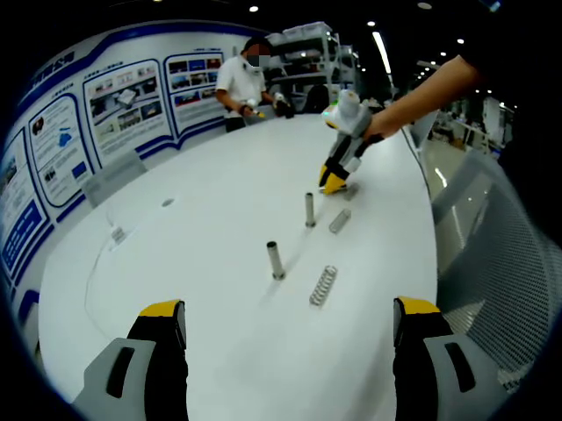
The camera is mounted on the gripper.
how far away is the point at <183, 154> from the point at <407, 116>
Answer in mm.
Roughly 1020 mm.
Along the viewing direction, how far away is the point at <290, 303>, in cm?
Roughly 19.7 cm.
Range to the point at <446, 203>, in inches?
Roughly 10.8 in.
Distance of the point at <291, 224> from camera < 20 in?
Yes.
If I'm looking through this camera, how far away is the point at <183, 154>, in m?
Roughly 0.883 m.
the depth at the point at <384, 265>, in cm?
Roughly 22.1 cm.
